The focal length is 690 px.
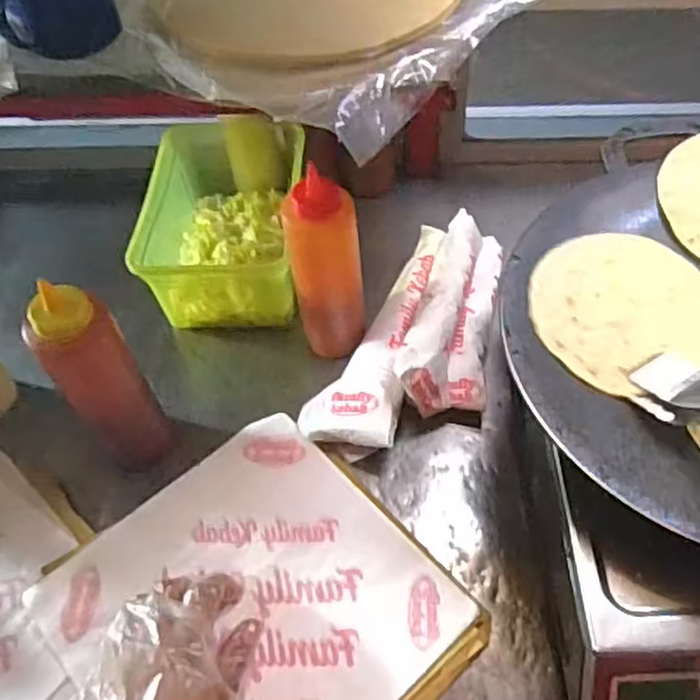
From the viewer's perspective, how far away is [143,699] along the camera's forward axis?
1.496 ft

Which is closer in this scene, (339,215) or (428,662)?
(428,662)

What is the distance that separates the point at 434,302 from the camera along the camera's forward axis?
613mm

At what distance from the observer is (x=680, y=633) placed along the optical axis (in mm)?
398

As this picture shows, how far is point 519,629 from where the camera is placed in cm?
52.1

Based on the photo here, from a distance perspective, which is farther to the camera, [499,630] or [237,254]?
[237,254]

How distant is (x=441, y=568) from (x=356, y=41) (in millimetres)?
389

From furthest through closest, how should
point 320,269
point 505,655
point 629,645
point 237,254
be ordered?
point 237,254
point 320,269
point 505,655
point 629,645

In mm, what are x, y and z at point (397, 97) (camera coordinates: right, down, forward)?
(31, -160, 433)

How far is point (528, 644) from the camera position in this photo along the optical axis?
1.687ft

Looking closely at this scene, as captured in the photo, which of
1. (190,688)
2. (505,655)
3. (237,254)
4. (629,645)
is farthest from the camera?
(237,254)

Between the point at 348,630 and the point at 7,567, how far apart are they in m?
0.278

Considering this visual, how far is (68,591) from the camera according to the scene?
0.563 m

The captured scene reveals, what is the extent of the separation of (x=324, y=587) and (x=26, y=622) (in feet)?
0.756

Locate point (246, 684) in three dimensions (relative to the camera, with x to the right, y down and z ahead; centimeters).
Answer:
(-7.2, 23.7, 50.2)

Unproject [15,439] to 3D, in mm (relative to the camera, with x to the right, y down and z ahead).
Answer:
(-299, 80, 642)

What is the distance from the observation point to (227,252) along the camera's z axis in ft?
2.358

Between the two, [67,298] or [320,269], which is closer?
[67,298]

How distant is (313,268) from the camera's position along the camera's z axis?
0.574m

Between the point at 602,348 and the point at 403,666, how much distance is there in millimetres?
268

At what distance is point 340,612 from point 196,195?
48.2cm

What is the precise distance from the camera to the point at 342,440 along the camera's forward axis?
23.56 inches

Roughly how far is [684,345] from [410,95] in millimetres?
253
